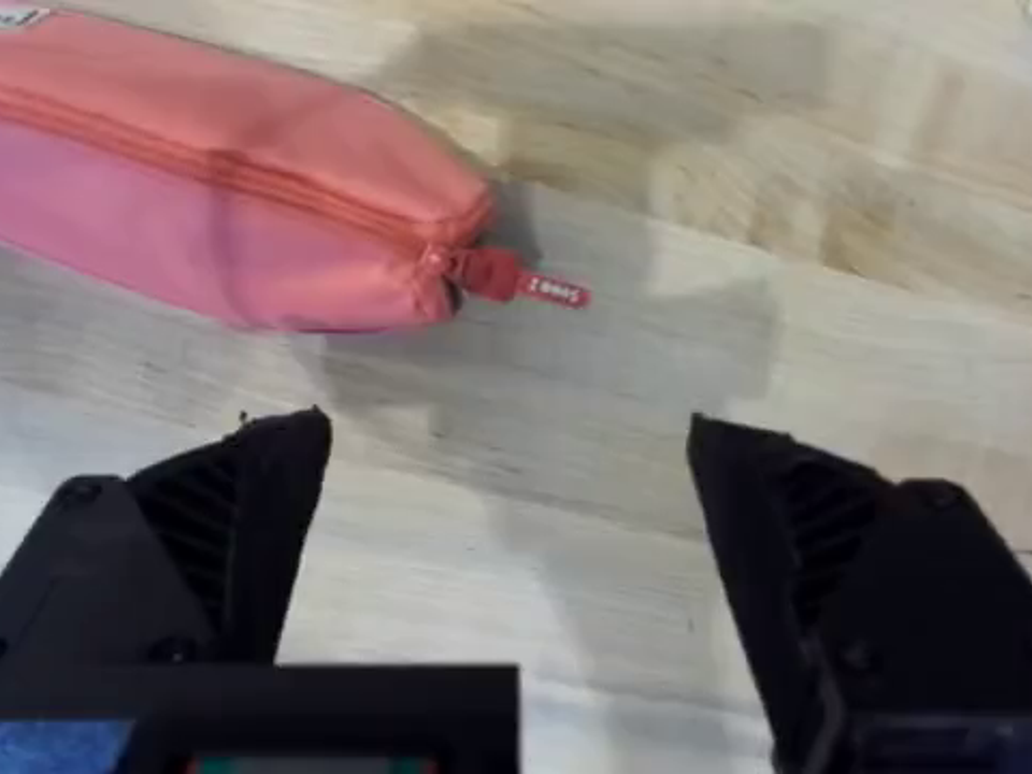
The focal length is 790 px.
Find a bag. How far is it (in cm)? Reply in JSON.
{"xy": [175, 164], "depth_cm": 24.8}
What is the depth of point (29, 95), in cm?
24.1
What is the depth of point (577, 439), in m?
0.351
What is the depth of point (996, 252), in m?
0.340
